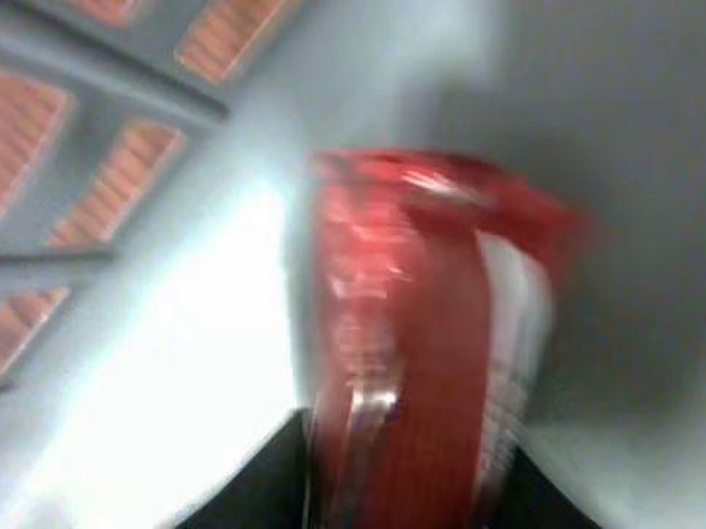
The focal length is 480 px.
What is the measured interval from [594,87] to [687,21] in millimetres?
20

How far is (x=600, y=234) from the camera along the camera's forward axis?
93 millimetres

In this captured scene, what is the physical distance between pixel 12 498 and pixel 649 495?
0.145 meters

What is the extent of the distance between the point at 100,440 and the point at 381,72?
0.335 feet

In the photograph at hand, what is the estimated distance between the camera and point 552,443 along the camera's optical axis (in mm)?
99

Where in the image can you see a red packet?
(424, 296)

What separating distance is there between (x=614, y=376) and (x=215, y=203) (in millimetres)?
91

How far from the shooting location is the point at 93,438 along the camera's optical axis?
0.113m

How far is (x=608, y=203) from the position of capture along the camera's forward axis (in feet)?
0.300

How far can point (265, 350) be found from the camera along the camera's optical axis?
0.104m

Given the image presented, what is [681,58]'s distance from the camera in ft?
0.282

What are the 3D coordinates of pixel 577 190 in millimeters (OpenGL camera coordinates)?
(45, 15, -92)

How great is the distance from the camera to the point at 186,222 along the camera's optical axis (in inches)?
4.08

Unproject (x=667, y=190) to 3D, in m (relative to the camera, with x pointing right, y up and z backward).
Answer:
(0.062, 0.015, -0.089)

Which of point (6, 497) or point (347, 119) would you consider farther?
point (6, 497)

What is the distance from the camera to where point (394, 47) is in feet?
0.308

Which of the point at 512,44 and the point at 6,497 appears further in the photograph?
the point at 6,497
